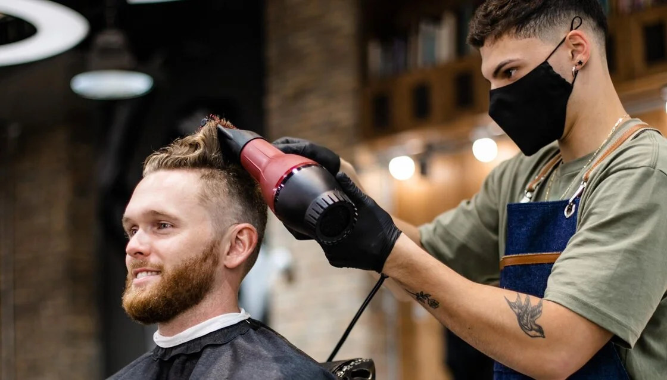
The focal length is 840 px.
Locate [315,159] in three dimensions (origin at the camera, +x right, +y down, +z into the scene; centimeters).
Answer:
(-4, -6, 165)

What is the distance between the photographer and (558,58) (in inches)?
70.6

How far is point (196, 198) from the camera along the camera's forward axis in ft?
6.44

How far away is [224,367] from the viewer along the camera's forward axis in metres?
1.81

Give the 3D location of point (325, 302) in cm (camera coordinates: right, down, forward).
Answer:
(-6, 80, 596)

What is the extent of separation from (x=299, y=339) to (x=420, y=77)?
2.07m

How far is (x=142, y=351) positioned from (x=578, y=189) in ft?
19.5

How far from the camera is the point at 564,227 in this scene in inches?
67.9

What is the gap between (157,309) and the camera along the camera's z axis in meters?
1.87

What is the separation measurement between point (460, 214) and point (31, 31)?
1.65 meters

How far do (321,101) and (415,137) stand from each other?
0.93m

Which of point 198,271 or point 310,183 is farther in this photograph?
point 198,271

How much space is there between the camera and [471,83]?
208 inches

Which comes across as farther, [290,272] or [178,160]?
[290,272]

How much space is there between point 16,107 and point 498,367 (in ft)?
23.6

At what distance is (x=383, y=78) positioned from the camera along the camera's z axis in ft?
19.6

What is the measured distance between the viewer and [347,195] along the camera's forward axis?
4.99 ft

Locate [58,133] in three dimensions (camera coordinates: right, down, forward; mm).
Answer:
(-2671, -546, 8109)

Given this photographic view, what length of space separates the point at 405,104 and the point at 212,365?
408 cm

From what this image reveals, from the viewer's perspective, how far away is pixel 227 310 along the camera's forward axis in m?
1.96

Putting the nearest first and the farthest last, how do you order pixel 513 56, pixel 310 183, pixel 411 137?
pixel 310 183
pixel 513 56
pixel 411 137

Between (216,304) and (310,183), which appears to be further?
(216,304)

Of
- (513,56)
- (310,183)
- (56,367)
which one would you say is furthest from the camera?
(56,367)
